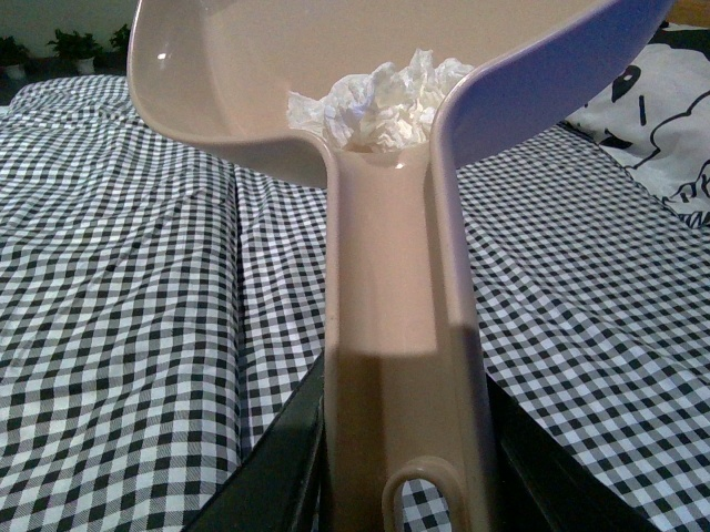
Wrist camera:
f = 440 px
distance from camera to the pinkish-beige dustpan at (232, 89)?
I'd say 21.4 centimeters.
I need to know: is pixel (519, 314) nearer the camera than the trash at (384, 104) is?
No
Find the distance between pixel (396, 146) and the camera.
15.4 centimeters, roughly.
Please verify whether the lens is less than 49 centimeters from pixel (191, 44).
Yes
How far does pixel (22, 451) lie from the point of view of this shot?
It's 34.0 centimeters away.
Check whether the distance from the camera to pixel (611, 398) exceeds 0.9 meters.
No
